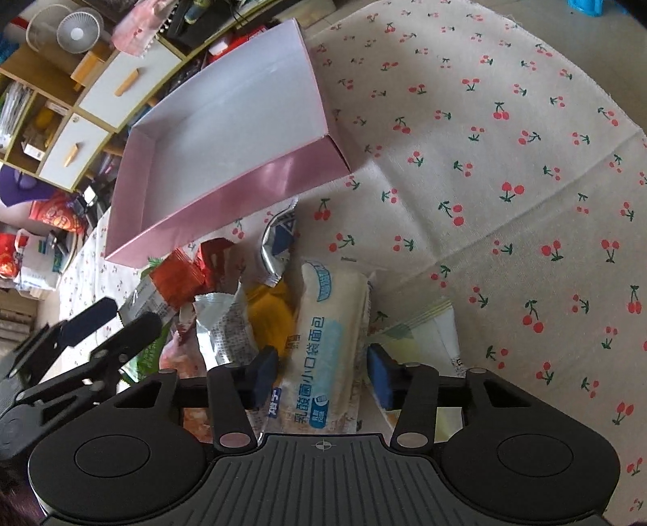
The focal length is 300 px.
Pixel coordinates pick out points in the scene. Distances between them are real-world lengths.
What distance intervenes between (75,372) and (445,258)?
212 millimetres

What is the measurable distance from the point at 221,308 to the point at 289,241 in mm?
65

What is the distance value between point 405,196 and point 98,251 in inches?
16.81

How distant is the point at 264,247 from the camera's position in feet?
0.632

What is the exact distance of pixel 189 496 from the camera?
0.039 metres

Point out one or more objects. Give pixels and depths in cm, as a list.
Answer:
- cherry-print cloth (505,170): 15.7 cm
- silver pouch (275,247): 19.3 cm
- pale bread packet (327,344): 14.6 cm

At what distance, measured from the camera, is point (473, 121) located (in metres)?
0.172

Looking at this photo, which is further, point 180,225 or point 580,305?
point 180,225

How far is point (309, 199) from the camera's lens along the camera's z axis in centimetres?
21.4

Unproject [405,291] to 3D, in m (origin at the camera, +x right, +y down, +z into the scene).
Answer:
(0.047, 0.007, 0.171)

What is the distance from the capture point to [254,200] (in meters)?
0.215

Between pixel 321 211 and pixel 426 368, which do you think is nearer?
pixel 426 368

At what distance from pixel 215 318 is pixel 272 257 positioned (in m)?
0.056

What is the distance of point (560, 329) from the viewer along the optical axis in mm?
127

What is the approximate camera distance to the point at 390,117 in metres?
0.201

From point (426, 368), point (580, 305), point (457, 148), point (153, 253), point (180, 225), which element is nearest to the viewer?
point (426, 368)

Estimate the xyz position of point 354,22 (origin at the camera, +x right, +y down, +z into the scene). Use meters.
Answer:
(0.032, -0.286, 0.244)

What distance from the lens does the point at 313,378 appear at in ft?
0.462
